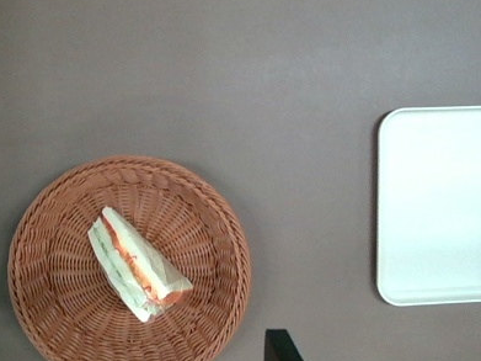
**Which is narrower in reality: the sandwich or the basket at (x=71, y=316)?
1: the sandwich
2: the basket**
1

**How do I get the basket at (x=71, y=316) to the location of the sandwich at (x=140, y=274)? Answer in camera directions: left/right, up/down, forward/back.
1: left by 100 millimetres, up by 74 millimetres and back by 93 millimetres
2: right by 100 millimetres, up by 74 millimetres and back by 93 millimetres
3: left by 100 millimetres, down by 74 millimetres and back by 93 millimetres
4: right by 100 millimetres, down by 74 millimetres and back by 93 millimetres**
2

